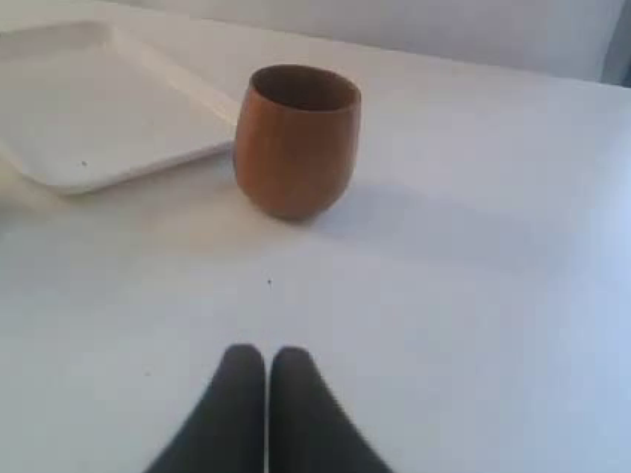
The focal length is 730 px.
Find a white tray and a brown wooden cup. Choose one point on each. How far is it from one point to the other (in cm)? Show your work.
White tray: at (79, 103), depth ≈ 53.8 cm
Brown wooden cup: at (299, 126), depth ≈ 39.8 cm
Difference in the image plane ≈ 15.7 cm
Depth difference = 53.8 - 39.8 = 14.0 cm
Total distance = √(difference in the image plane² + depth difference²) = √(15.7² + 14.0²) = 21.0 cm
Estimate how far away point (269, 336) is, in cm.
36.0
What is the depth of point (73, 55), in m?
0.607
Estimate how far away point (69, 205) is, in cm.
43.2
